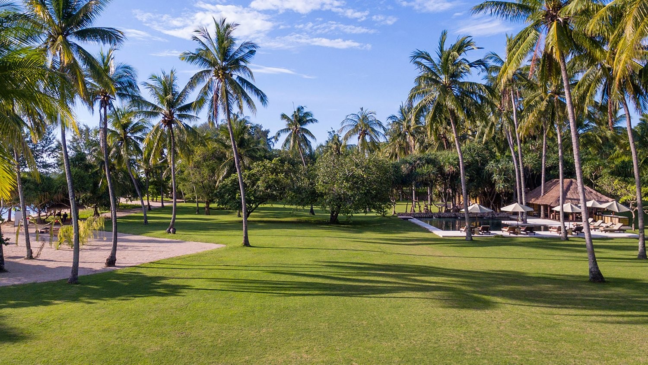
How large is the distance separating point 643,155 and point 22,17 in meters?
45.8

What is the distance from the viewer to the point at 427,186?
1747 inches

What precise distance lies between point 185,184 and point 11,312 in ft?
109

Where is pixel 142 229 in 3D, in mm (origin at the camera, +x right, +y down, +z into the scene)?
(-13097, 3387, 28406)

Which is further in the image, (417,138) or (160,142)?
(417,138)

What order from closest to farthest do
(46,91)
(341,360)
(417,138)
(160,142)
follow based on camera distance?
(341,360), (46,91), (160,142), (417,138)

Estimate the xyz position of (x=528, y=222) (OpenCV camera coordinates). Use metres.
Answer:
(17.05, 3.32, 32.69)

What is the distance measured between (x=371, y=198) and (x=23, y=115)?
2280cm

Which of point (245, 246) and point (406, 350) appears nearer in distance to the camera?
point (406, 350)

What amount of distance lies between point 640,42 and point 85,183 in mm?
35513

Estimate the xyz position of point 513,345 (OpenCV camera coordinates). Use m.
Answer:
(3.36, 2.89, 6.98)

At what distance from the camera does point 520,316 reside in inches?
340

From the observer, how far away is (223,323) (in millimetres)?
8094

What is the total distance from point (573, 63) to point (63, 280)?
20.7m

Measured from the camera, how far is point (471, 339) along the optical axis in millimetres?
7254

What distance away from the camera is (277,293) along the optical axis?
10484 mm

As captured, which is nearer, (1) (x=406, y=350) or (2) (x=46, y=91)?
(1) (x=406, y=350)

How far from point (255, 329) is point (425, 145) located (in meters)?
50.6

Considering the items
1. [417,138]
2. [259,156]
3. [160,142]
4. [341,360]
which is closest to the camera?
[341,360]

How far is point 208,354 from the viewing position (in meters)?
6.52

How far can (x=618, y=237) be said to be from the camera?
2308cm

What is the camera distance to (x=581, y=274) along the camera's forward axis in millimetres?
13070

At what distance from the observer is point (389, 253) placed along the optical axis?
59.1 feet
